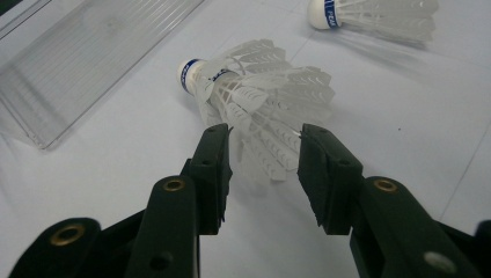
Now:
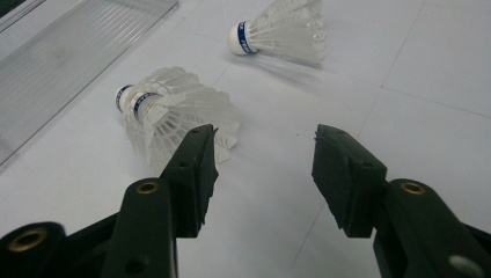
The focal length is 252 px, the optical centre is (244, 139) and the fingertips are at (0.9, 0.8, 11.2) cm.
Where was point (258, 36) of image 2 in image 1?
[352, 7]
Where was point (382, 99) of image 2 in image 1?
out of view
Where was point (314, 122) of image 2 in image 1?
[419, 115]
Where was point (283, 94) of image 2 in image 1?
[377, 79]
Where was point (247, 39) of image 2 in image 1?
[335, 11]
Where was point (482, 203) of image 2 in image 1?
out of view
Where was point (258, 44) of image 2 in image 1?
[349, 17]
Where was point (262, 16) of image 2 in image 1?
out of view
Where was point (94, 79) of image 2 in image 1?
[149, 51]
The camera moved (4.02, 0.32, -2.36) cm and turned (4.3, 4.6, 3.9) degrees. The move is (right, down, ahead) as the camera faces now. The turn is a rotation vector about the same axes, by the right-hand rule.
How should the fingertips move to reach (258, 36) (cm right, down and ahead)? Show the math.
Match in image 1: (352, 7)
Lens distortion: small
With the camera's turn undone = (352, 7) rotated by (-4.3, -4.6, -3.9) degrees = (318, 28)
Disparity in x = 318 - 258 = 60 px
Pixels from centre = 318 - 244 = 74 px
Depth = (focal length * move right - pixels from centre * move ahead) / disparity = (252 * 4.02 - 74 * (-2.36)) / 60 = (1013.04 - (-174.64)) / 60 = 1187.68 / 60 = 19.8 cm
Right of the camera = (x - centre x) * depth / focal length = (258 - 244) * 19.8 / 252 = 1.1 cm
Down from the camera = (y - centre y) * depth / focal length = (36 - 139) * 19.8 / 252 = -8.1 cm
Offset = (right, down, depth) - fingertips = (1.1, -8.1, 19.8) - (0.9, 0.8, 11.2) = (0.2, -8.9, 8.6) cm
Between the fingers? no
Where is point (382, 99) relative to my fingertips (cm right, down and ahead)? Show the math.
Match in image 1: out of view, so can't triangulate
Depth: about 17.5 cm
Right of the camera: about 9.7 cm
Down from the camera: about -2.9 cm
Offset = (right, down, depth) - fingertips = (9.7, -2.9, 17.5) - (0.9, 0.8, 11.2) = (8.8, -3.7, 6.3) cm
Between the fingers? no
